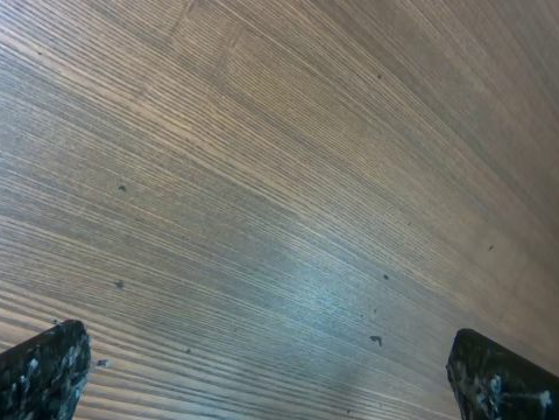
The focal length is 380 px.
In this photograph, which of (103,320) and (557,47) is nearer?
(103,320)

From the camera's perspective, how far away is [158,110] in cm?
25.0

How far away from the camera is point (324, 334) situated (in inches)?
13.33

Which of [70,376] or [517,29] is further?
[517,29]

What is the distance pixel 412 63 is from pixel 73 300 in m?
0.338

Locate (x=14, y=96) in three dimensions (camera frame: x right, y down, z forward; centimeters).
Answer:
(-15.2, -6.5, 21.2)

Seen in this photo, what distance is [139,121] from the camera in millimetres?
245

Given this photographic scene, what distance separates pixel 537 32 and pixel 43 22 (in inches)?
19.24

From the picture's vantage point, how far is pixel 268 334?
12.27 inches

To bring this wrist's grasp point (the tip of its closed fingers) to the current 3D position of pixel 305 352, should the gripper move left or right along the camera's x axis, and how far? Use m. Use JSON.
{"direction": "right", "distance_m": 0.025}

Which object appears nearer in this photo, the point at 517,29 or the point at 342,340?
the point at 342,340

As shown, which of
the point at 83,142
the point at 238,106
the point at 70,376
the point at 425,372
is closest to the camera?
the point at 70,376

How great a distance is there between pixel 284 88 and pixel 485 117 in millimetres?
244

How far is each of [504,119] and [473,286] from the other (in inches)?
7.49

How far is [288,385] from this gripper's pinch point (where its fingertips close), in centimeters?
26.1

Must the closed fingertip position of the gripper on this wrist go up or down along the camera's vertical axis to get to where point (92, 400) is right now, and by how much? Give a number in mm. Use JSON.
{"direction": "down", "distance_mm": 96}

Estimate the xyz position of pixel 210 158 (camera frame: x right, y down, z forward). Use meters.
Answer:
(-0.050, -0.037, 0.270)

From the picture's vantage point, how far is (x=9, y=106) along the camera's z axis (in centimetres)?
21.2

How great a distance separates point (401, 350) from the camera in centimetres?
38.9

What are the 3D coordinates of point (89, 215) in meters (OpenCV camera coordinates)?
(-0.121, 0.003, 0.238)

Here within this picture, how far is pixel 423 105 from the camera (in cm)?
36.0

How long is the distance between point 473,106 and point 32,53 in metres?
0.389

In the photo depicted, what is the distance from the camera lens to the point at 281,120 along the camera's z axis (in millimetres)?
293

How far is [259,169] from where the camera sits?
289 millimetres

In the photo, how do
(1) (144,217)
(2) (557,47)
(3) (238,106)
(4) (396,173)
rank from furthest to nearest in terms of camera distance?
(2) (557,47) → (4) (396,173) → (3) (238,106) → (1) (144,217)

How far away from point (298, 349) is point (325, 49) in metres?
0.251

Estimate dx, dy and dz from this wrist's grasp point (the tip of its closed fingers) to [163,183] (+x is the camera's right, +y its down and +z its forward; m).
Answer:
(-0.077, -0.052, 0.162)
